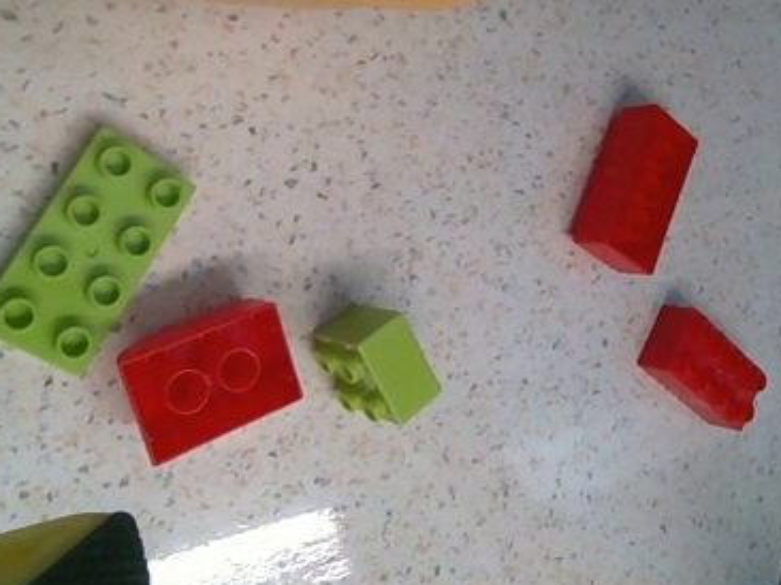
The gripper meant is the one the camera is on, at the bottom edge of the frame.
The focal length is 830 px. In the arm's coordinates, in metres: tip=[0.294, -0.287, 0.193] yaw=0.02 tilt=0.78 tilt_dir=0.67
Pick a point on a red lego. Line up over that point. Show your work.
Red lego: at (208, 374)
Spot straight below the gripper: (88, 364)
Offset right in the image: about 0.030 m
Offset up in the image: about -0.005 m
Image right, in the arm's axes = (cos(yaw), sin(yaw)) = (cos(0.02), sin(0.02)) = (1.000, 0.020)
Image up, in the arm's axes = (-sin(yaw), cos(yaw)) = (-0.020, 1.000)
Move = offset right * image right + offset up * image up = 0.030 * (1.000, 0.020) + (-0.005) * (-0.020, 1.000) = (0.030, -0.004) m
New position = tip + move = (0.294, -0.287) + (0.030, -0.004) = (0.324, -0.291) m
Length of the move = sqrt(0.030^2 + (-0.004)^2) = 0.030 m
Lined up already (within 0.02 m)? 0.030 >= 0.02, so no
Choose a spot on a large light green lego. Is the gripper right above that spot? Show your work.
Large light green lego: at (370, 351)
Spot straight below the gripper: (88, 364)
Offset right in the image: about 0.077 m
Offset up in the image: about -0.001 m
Image right, in the arm's axes = (cos(yaw), sin(yaw)) = (cos(0.02), sin(0.02)) = (1.000, 0.020)
Image up, in the arm's axes = (-sin(yaw), cos(yaw)) = (-0.020, 1.000)
Move = offset right * image right + offset up * image up = 0.077 * (1.000, 0.020) + (-0.001) * (-0.020, 1.000) = (0.077, 0.001) m
New position = tip + move = (0.294, -0.287) + (0.077, 0.001) = (0.371, -0.286) m
Length of the move = sqrt(0.077^2 + 0.001^2) = 0.077 m
Lined up (within 0.02 m)? 0.077 >= 0.02, so no
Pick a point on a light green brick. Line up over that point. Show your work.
Light green brick: at (75, 272)
Spot straight below the gripper: (88, 364)
Offset right in the image: about -0.002 m
Offset up in the image: about 0.025 m
Image right, in the arm's axes = (cos(yaw), sin(yaw)) = (cos(0.02), sin(0.02)) = (1.000, 0.020)
Image up, in the arm's axes = (-sin(yaw), cos(yaw)) = (-0.020, 1.000)
Move = offset right * image right + offset up * image up = -0.002 * (1.000, 0.020) + 0.025 * (-0.020, 1.000) = (-0.003, 0.025) m
New position = tip + move = (0.294, -0.287) + (-0.003, 0.025) = (0.291, -0.262) m
Length of the move = sqrt((-0.003)^2 + 0.025^2) = 0.025 m
Lined up already (within 0.02 m)? 0.025 >= 0.02, so no
